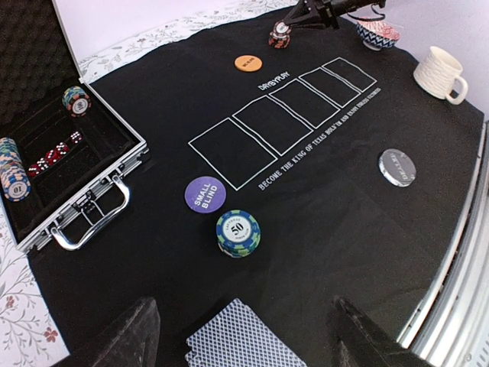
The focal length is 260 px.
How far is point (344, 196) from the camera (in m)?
0.302
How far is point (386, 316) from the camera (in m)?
0.225
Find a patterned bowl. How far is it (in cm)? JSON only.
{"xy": [379, 36], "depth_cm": 46.8}
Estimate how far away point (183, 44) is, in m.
0.470
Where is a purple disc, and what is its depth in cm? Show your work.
Position in the image: (206, 191)
Edge pixels: (185, 194), (225, 194)
Apparent span = 225 - 185 = 40 px
True span ≈ 4.6 cm
Depth = focal length · true span / apparent span = 260 · 4.6 / 40 = 29.9 cm
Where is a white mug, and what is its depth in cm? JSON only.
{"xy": [437, 73], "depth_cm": 41.0}
